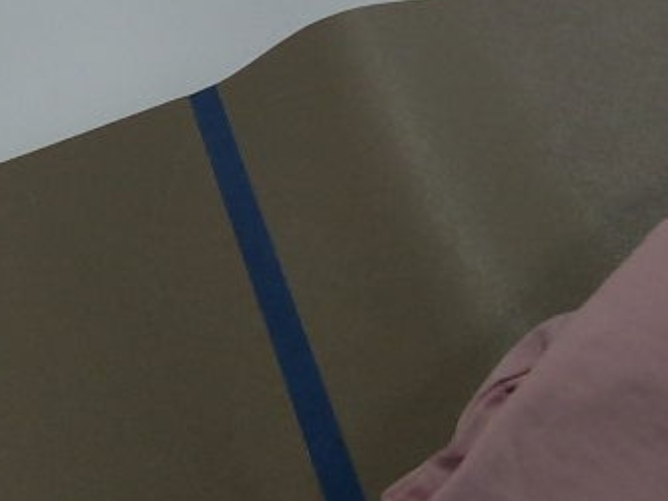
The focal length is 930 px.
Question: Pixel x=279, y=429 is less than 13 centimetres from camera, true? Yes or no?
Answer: no

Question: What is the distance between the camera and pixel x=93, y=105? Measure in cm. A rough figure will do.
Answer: approx. 44 centimetres

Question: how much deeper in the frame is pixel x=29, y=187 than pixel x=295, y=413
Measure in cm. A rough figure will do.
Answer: approx. 5 centimetres

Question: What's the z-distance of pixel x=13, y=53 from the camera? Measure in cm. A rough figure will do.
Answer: approx. 46 centimetres

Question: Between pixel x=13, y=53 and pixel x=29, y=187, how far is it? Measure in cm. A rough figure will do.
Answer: approx. 19 centimetres

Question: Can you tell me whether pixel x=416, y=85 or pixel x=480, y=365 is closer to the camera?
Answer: pixel x=480, y=365

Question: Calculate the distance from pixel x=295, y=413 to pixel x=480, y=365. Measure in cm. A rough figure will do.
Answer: approx. 5 centimetres

